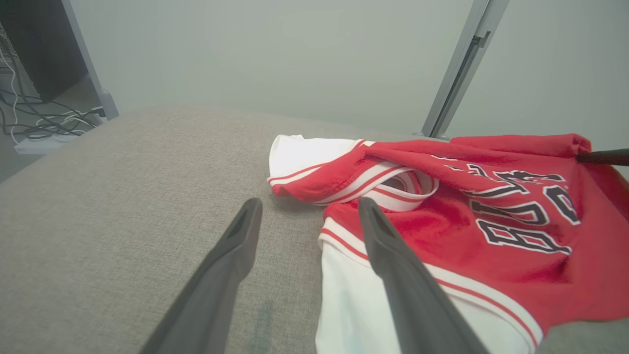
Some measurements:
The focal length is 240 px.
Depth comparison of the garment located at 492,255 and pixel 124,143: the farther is pixel 124,143.
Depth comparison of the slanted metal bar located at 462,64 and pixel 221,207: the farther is the slanted metal bar located at 462,64.
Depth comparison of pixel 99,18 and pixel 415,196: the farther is pixel 99,18.
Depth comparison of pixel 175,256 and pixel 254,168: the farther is pixel 254,168.
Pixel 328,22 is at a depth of 54.9 centimeters.
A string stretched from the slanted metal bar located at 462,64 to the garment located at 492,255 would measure 56.7 centimeters.
